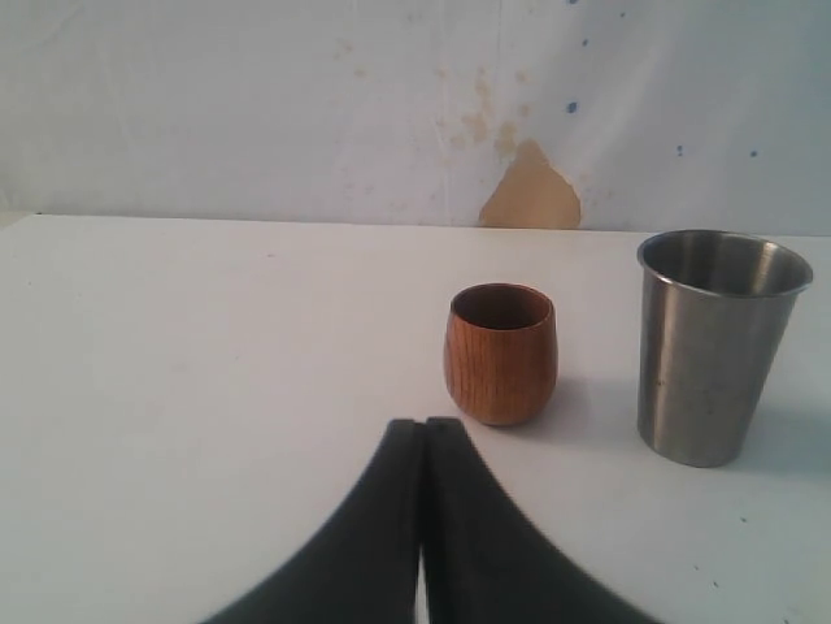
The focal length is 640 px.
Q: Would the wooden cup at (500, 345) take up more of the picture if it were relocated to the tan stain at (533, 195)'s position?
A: no
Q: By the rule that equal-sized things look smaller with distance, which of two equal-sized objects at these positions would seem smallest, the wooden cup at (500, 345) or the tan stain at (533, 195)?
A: the tan stain
